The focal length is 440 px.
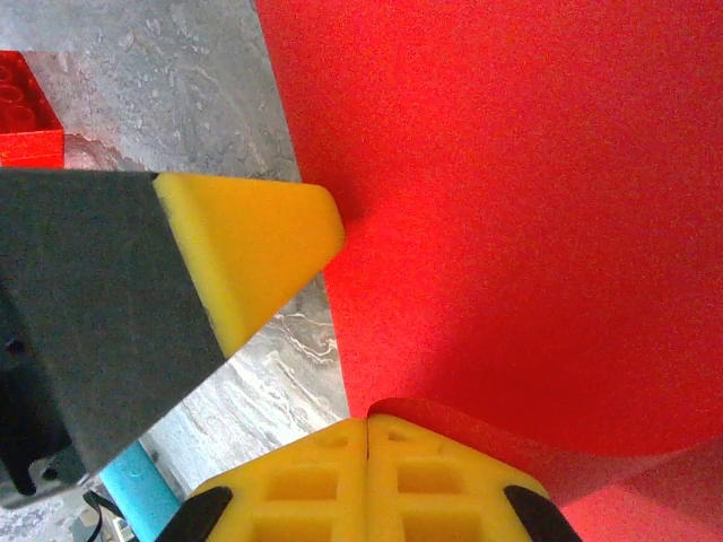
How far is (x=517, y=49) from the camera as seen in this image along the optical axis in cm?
7.0

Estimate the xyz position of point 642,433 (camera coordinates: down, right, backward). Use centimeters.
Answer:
(2.7, 4.7, -7.3)

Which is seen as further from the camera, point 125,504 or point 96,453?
point 125,504

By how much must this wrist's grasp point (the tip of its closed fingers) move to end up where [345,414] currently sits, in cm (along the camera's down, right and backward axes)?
(1.0, -0.7, -4.7)

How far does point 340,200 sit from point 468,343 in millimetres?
46

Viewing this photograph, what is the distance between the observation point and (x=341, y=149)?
10.5 cm

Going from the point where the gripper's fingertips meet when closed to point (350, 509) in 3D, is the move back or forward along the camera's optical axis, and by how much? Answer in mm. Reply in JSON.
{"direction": "back", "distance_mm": 35}

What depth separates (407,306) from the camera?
10.3 cm

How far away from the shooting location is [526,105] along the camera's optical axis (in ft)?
0.236

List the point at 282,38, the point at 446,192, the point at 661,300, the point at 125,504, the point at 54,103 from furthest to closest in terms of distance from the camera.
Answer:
1. the point at 125,504
2. the point at 54,103
3. the point at 282,38
4. the point at 446,192
5. the point at 661,300

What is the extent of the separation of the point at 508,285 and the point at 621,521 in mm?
49

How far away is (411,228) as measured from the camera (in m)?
0.096

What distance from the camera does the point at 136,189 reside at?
0.247ft

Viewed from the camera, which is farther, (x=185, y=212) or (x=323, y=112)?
(x=323, y=112)

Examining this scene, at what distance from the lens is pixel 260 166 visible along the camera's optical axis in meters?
0.131

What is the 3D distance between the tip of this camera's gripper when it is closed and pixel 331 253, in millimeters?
41

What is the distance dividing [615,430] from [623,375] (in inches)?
0.43

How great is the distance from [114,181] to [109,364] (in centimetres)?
3.2

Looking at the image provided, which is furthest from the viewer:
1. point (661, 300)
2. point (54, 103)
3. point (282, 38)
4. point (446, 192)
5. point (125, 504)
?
point (125, 504)

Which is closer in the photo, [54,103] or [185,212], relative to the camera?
[185,212]

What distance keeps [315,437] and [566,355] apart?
48 mm

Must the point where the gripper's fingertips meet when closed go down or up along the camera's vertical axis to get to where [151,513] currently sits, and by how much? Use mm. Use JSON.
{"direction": "down", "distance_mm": 136}

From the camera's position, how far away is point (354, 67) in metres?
0.095

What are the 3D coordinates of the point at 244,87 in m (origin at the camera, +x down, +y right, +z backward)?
(-0.052, -0.033, -0.124)

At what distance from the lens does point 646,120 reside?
61 millimetres

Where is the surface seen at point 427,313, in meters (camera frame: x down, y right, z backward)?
(0.009, 0.014, -0.099)

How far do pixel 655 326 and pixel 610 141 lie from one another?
0.096ft
